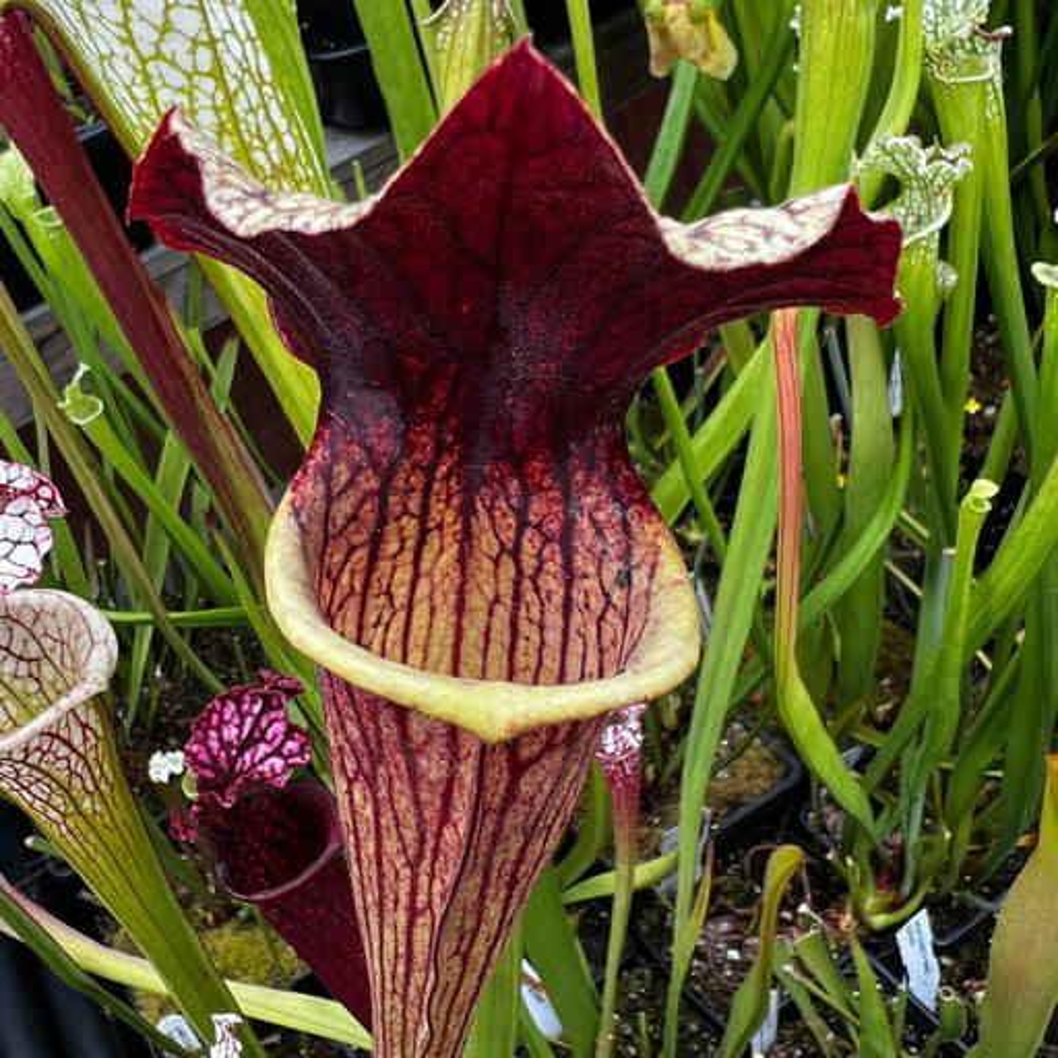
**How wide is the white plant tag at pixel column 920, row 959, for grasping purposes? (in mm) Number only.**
15

